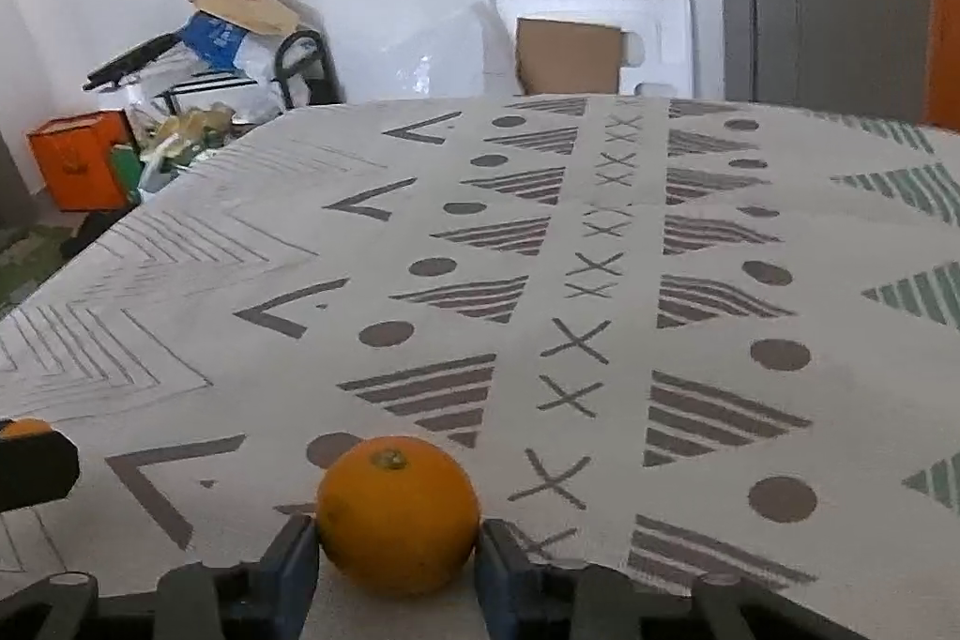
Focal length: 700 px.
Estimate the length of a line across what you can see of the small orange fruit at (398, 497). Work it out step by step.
Real size: about 3.5 cm
Endpoints: (398, 436), (398, 595)
Apparent size = 595 - 436 = 159 px
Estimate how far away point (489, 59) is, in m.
1.419
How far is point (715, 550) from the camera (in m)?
0.157
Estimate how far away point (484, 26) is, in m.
1.409
